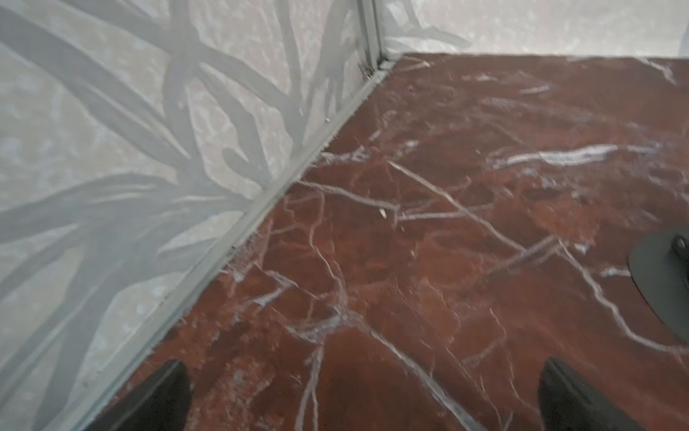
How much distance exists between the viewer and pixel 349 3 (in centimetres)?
48.5

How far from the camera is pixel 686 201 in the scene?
0.750 ft

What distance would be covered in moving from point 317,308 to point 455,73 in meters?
0.323

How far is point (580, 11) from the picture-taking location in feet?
1.277

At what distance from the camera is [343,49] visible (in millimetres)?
500

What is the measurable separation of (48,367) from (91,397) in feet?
0.126

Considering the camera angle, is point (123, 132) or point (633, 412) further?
point (123, 132)

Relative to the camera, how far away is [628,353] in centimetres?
18.0

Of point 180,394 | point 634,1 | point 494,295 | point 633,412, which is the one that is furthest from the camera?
point 634,1

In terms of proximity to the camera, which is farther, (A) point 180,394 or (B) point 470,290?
(B) point 470,290

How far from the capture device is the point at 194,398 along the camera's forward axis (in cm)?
22.1

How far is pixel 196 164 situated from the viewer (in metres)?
0.344

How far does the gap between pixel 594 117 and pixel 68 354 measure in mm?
473

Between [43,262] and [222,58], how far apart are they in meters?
0.210

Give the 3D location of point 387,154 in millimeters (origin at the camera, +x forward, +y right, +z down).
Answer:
(337, 43, -56)

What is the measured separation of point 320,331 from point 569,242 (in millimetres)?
171

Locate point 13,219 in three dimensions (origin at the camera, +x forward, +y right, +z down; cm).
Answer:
(24.3, -21.2, 0.1)

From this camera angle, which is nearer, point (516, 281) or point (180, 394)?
point (180, 394)

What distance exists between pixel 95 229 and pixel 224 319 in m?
0.126

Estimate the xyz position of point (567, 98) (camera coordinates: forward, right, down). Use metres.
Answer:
(0.335, 0.226, -0.111)

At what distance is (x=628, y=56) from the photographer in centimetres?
39.2

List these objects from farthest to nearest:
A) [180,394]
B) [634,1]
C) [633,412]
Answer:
[634,1]
[633,412]
[180,394]

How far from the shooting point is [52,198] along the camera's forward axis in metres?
0.257
